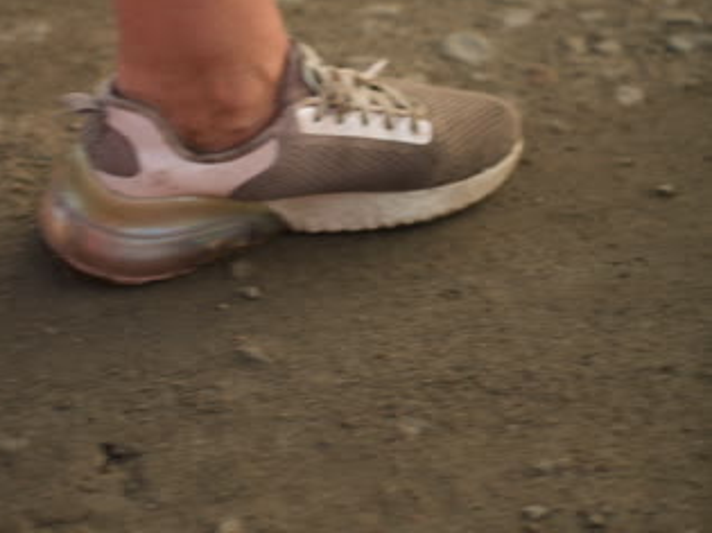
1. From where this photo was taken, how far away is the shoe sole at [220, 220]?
36.3 inches
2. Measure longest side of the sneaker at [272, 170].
10.7 inches
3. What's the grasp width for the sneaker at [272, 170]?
3.9 inches
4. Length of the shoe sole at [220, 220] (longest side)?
10.4 inches
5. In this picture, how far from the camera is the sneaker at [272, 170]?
35.9 inches
